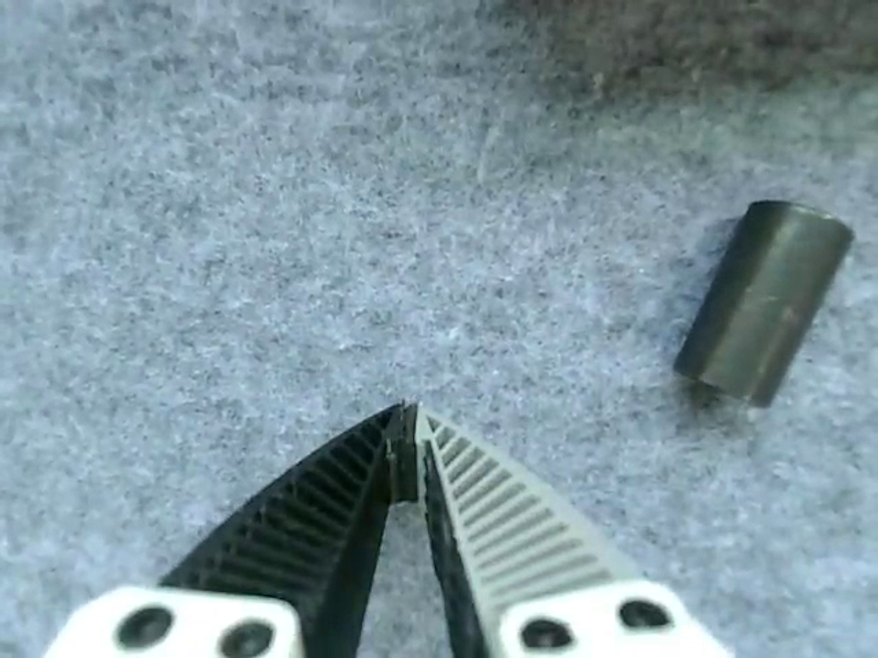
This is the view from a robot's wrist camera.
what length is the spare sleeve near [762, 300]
32 mm.

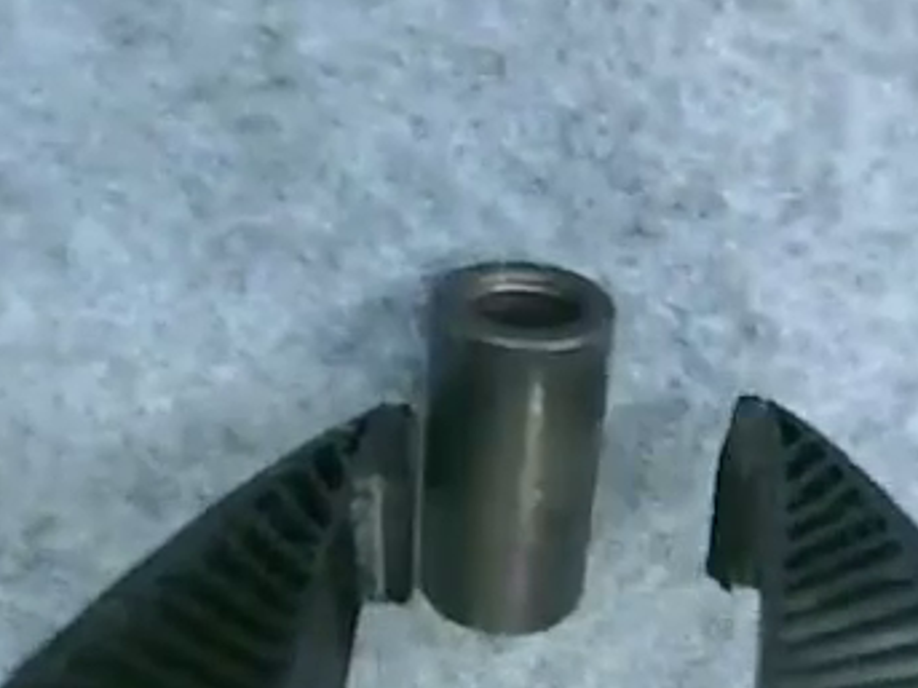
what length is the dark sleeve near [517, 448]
34 mm.

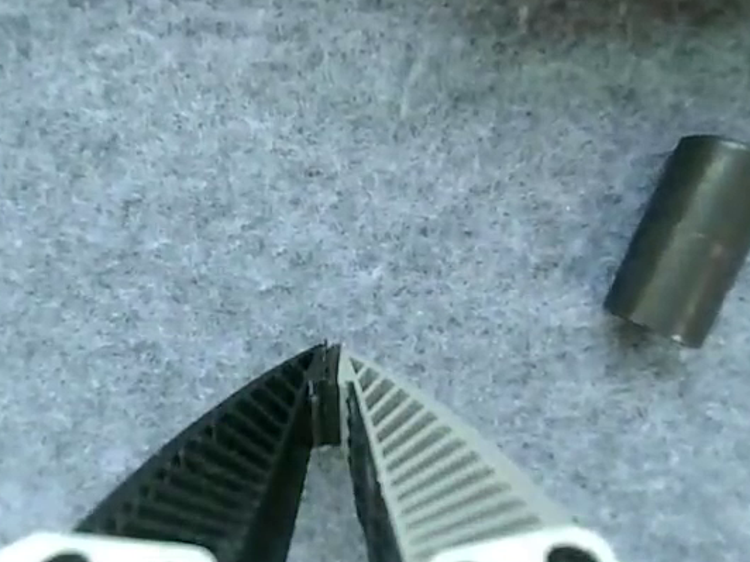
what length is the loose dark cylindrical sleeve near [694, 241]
32 mm.

